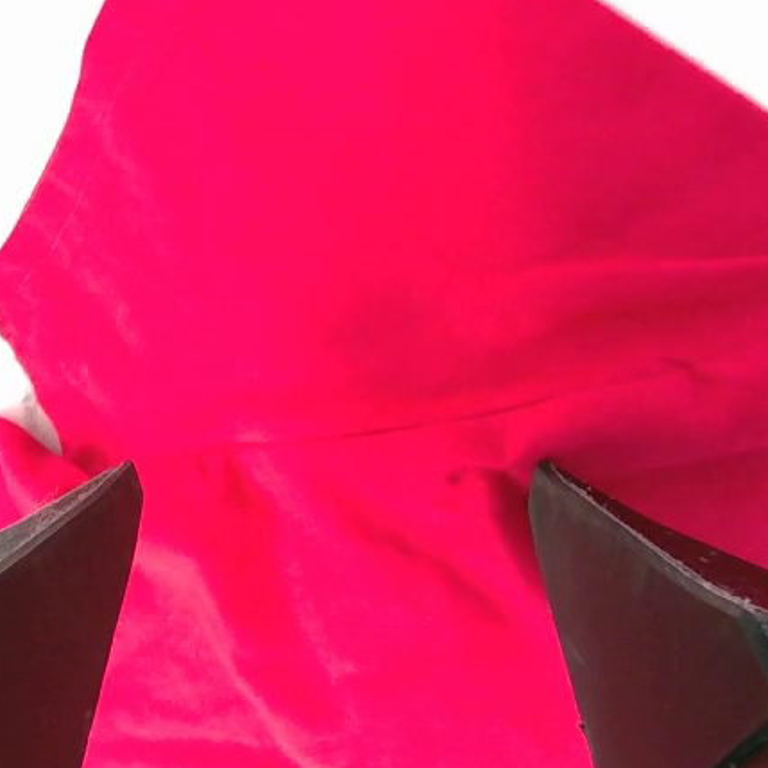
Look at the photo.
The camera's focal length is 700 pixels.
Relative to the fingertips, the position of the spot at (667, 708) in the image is lower.
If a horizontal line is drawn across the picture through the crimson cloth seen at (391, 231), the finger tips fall below it.
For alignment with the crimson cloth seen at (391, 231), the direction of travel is right.
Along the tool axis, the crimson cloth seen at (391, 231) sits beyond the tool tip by 5 centimetres.
